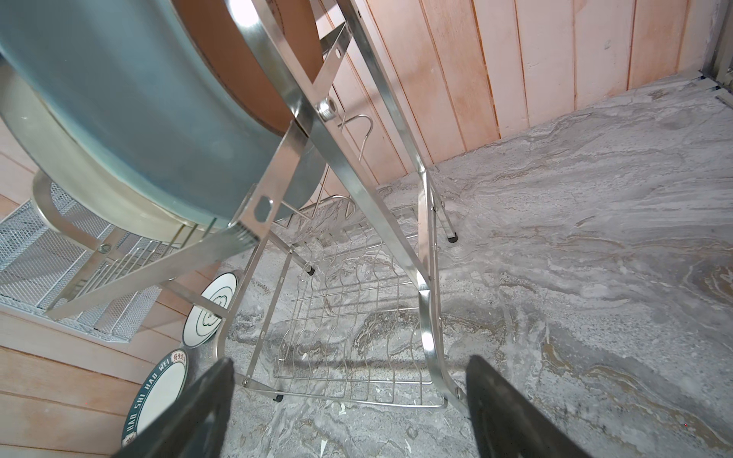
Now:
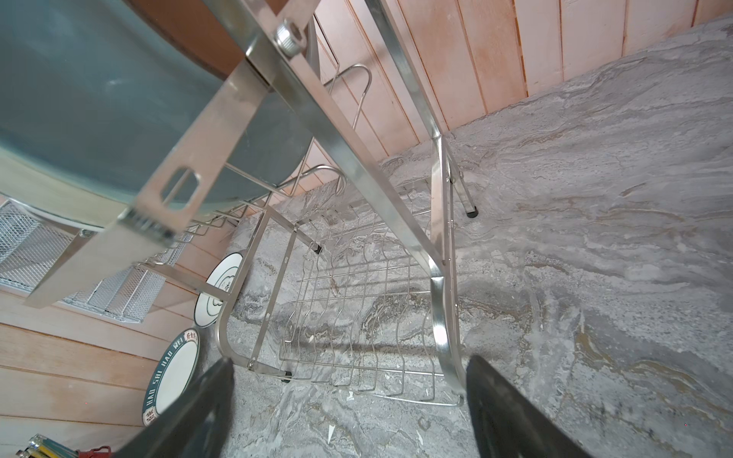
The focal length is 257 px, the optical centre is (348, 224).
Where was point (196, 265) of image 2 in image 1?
[189, 284]
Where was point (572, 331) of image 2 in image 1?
[540, 342]
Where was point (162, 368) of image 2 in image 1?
[145, 391]
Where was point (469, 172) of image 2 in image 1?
[451, 201]
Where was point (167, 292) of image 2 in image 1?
[155, 311]
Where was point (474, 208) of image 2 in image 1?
[454, 234]
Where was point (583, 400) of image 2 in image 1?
[550, 402]
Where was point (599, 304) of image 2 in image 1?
[561, 318]
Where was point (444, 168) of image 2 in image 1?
[428, 197]
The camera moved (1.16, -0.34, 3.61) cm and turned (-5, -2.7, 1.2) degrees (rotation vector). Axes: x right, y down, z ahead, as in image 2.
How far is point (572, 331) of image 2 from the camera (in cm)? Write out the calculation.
In image 1: (540, 342)
Lens distortion: small, but non-square pixels can throw off triangulation
Estimated depth ≈ 25.2 cm
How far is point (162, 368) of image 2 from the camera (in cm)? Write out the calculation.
In image 1: (145, 391)
Lens distortion: small, but non-square pixels can throw off triangulation
Estimated depth ≈ 66.6 cm
